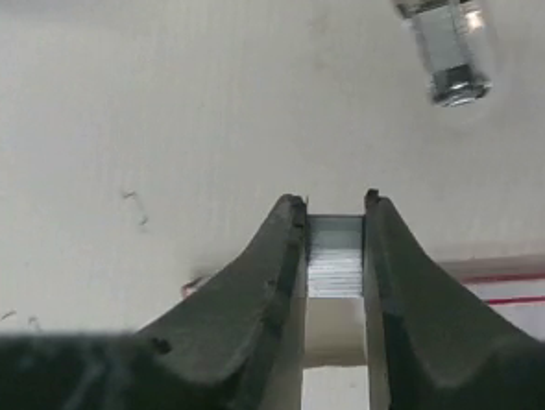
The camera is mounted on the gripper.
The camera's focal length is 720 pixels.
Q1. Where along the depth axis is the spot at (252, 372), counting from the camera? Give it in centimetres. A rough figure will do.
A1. 7

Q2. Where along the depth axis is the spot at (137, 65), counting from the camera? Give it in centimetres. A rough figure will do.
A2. 28

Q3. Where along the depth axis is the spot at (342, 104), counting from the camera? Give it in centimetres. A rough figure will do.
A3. 25

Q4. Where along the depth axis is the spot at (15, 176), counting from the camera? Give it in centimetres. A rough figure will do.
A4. 31

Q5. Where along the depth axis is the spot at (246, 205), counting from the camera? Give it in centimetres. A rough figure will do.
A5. 27

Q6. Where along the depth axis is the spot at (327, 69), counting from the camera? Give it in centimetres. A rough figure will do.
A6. 25

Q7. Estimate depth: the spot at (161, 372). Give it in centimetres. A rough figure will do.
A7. 4

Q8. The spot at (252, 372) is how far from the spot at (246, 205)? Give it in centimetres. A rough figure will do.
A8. 21

